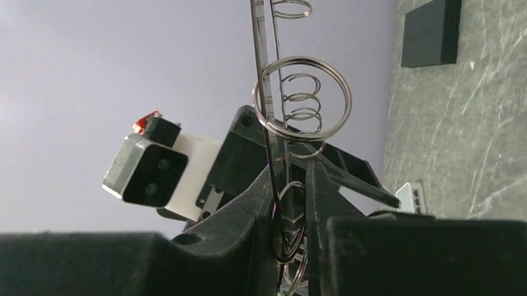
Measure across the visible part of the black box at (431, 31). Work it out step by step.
True span ≈ 10.1 cm
Edge pixels: (428, 65), (434, 0)
Span in the image = √((434 - 428)² + (65 - 0)²) = 65 px
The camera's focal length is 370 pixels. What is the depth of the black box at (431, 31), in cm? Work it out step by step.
Depth = focal length · true span / span in the image = 370 · 10.1 / 65 = 57.5 cm
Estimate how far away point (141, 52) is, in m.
0.77
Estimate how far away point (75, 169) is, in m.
0.77
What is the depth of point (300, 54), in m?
0.82
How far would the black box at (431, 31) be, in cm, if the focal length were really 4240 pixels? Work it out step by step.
Depth = focal length · true span / span in the image = 4240 · 10.1 / 65 = 658.8 cm
